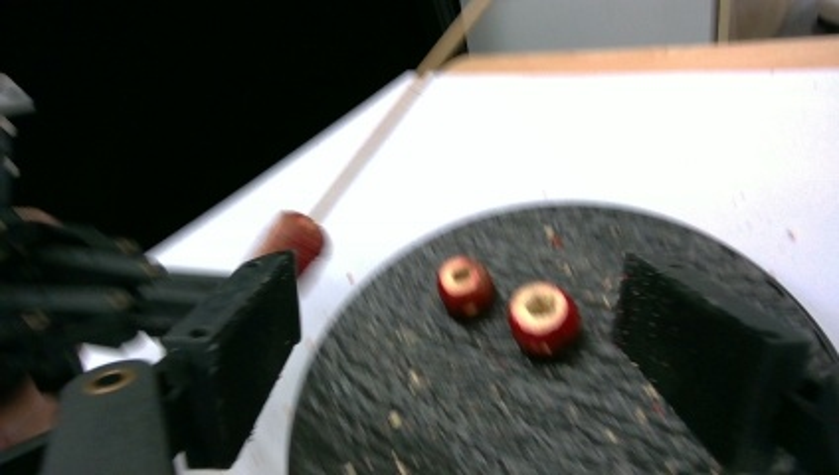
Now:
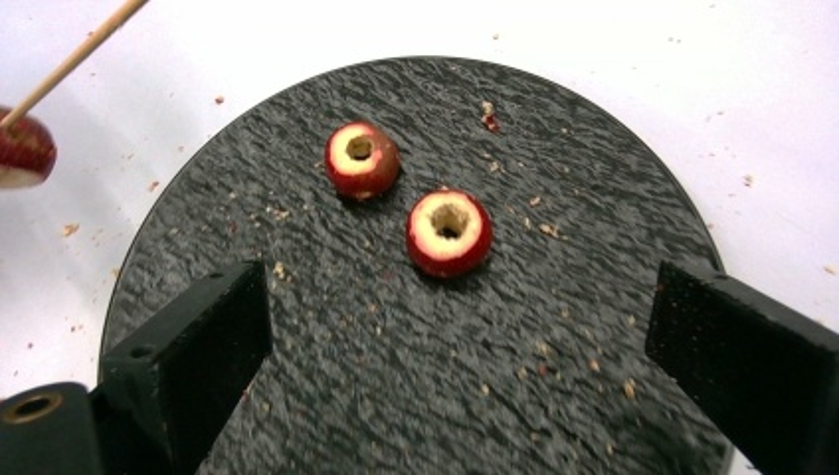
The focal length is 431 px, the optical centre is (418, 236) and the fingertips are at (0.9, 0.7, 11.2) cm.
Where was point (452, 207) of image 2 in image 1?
[538, 293]
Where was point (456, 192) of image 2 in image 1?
[539, 282]
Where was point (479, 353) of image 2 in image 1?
[595, 405]
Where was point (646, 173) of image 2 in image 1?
[693, 245]
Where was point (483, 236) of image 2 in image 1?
[570, 308]
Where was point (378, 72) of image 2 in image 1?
[466, 231]
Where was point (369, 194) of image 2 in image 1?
[473, 306]
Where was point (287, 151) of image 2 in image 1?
[408, 294]
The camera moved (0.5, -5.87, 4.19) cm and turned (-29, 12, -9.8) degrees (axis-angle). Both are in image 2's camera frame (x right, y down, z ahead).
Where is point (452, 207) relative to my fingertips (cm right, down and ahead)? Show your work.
Match in image 1: (538, 293)
Lens distortion: small
With the camera's turn undone = (538, 293) rotated by (29, -12, 9.8) degrees = (455, 82)
Disparity in y = 82 - 207 = -125 px
Pixels from centre = 82 - 236 = -154 px
Depth = (focal length * move down - pixels from centre * move ahead) / disparity = (431 * (-5.87) - (-154) * 4.19) / (-125) = (-2529.97 - (-645.26)) / (-125) = -1884.71 / (-125) = 15.1 cm
Right of the camera = (x - centre x) * depth / focal length = (452 - 418) * 15.1 / 431 = 1.2 cm
Down from the camera = (y - centre y) * depth / focal length = (207 - 236) * 15.1 / 431 = -1.0 cm
Offset = (right, down, depth) - fingertips = (1.2, -1.0, 15.1) - (0.9, 0.7, 11.2) = (0.3, -1.7, 3.9) cm
Would the fingertips close on that exact spot? no
